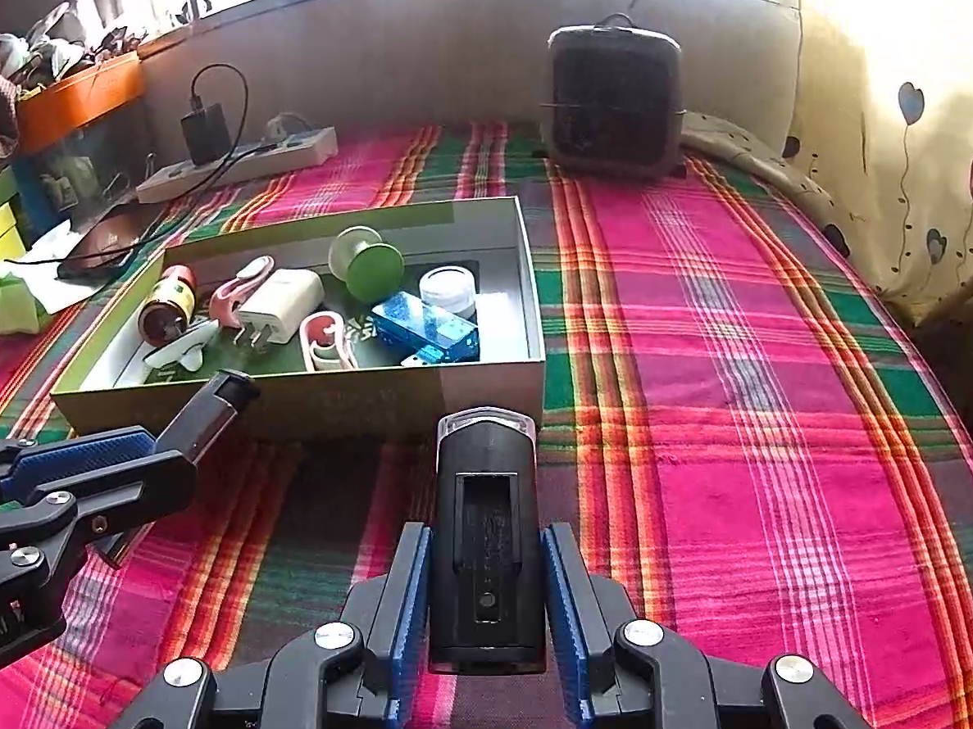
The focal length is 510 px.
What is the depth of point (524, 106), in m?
0.53
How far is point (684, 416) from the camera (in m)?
0.20
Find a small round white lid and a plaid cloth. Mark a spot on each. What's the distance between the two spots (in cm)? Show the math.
Small round white lid: at (450, 285), depth ≈ 24.1 cm
Plaid cloth: at (751, 451), depth ≈ 18.4 cm
Gap across the image ≈ 14.7 cm
Depth gap = 24.1 − 18.4 = 5.7 cm
Distance = √(gap across the image² + depth gap²) = √(14.7² + 5.7²) = 15.8 cm
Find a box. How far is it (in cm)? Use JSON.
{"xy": [99, 392], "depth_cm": 18.2}
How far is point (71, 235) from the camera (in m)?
0.35
